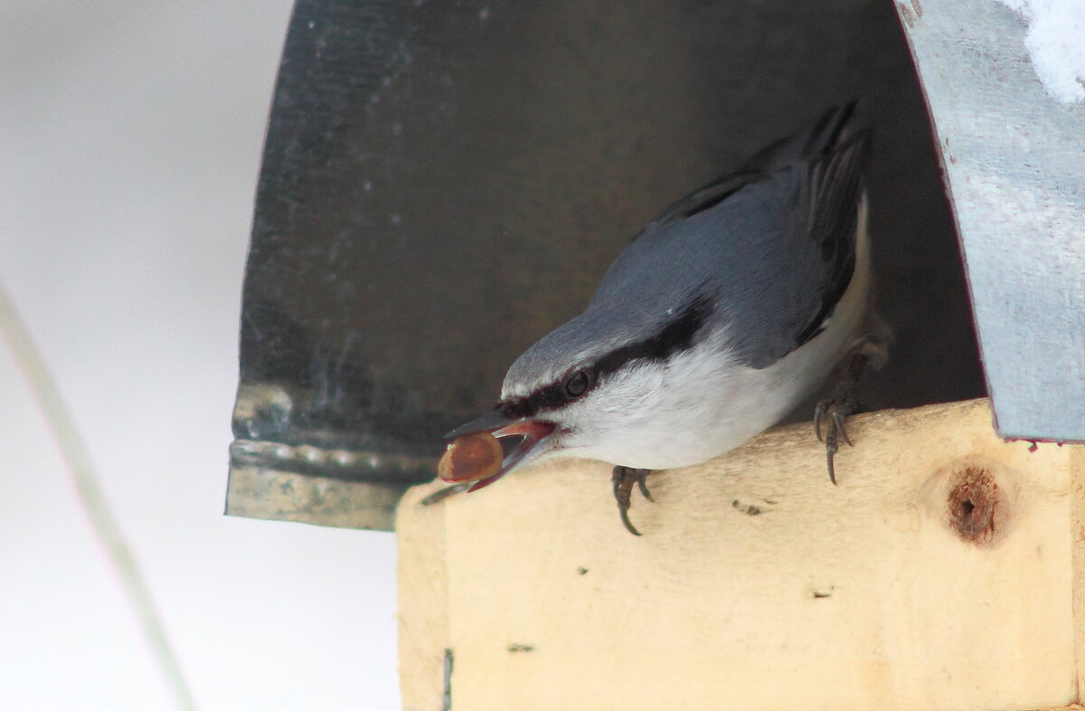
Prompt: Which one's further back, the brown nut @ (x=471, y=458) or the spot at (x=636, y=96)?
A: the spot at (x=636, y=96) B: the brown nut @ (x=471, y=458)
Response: A

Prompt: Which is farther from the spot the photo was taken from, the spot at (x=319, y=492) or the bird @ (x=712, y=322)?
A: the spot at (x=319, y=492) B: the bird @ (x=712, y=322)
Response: A

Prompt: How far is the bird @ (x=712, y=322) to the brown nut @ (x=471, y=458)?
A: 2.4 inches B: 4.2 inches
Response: A

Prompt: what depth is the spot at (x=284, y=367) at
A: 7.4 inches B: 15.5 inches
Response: B

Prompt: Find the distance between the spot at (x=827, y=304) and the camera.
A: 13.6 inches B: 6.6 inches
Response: A

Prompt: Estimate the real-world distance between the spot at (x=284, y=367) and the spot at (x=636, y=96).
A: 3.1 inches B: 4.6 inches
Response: B

